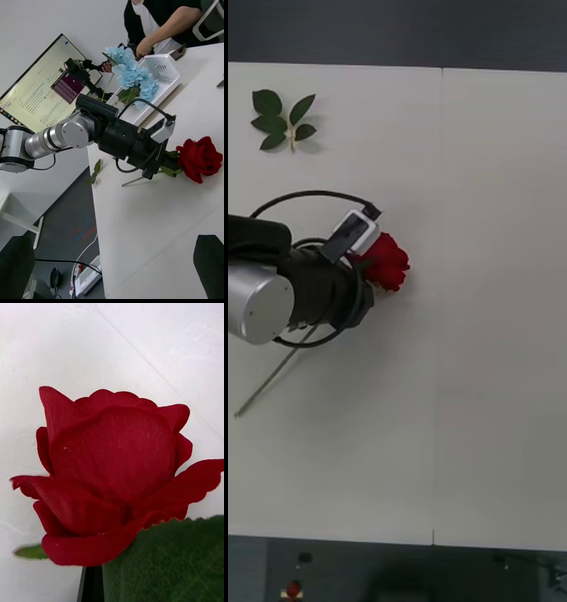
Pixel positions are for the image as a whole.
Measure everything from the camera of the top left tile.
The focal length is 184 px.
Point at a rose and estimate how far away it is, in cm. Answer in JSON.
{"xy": [199, 159], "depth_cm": 35.7}
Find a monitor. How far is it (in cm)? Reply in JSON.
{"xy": [42, 88], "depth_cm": 198.1}
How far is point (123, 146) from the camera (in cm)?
39.9
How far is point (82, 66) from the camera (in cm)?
114.4
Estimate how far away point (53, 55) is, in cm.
204.0
